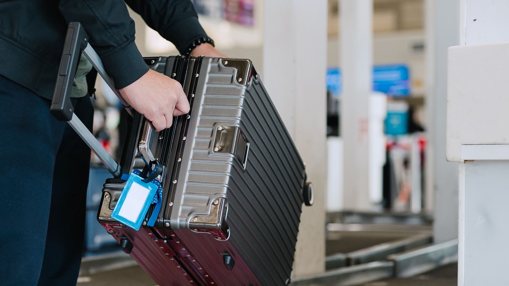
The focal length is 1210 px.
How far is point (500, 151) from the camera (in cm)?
258.4
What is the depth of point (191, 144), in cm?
264.4
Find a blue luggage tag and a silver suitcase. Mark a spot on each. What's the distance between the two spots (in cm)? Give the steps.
Blue luggage tag: at (135, 201), depth ≈ 259.3 cm
Silver suitcase: at (214, 195), depth ≈ 259.5 cm
Gap across the image ≈ 17.0 cm
Depth gap = 259.5 - 259.3 = 0.2 cm
Total distance = √(gap across the image² + depth gap²) = √(17.0² + 0.2²) = 17.0 cm
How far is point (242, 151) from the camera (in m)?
2.66
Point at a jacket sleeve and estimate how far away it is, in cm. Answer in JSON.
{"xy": [164, 4], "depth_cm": 292.6}
